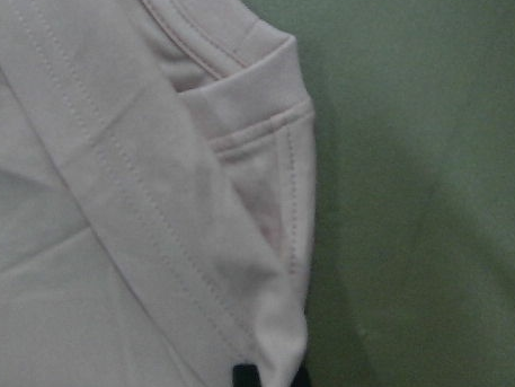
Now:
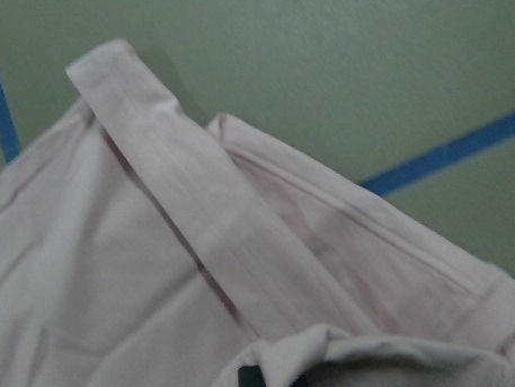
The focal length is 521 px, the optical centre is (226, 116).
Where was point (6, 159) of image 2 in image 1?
out of view
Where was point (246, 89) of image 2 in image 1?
out of view
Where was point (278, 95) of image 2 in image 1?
out of view
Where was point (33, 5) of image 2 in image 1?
out of view
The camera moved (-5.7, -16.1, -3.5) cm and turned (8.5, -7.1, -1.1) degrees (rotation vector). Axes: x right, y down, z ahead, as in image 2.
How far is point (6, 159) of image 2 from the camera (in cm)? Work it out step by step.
In image 1: out of view, so can't triangulate
Estimated depth ~ 26.8 cm
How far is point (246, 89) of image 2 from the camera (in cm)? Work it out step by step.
In image 1: out of view, so can't triangulate
Estimated depth ~ 25.3 cm
